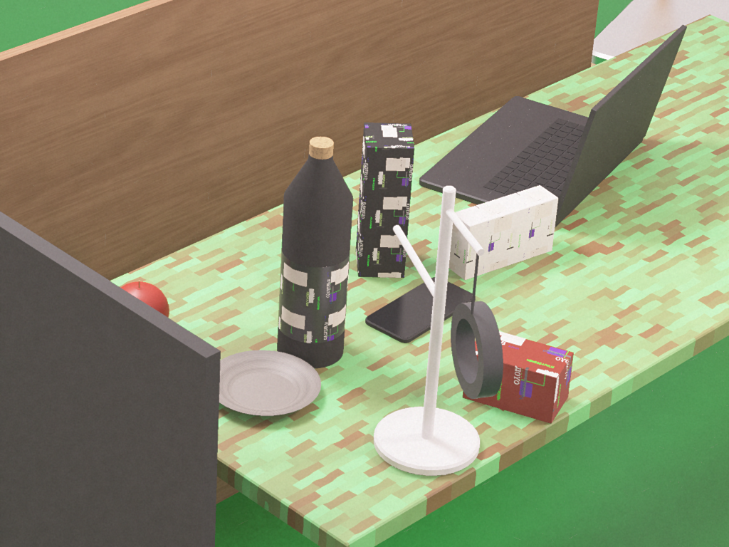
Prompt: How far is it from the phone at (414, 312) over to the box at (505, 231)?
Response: Approximately 0.2 m

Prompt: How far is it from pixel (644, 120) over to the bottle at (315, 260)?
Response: Approximately 0.8 m

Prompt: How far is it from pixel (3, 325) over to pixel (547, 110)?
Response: Approximately 1.3 m

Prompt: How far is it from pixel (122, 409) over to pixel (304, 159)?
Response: Approximately 1.3 m

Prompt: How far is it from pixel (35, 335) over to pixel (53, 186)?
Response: Approximately 0.8 m

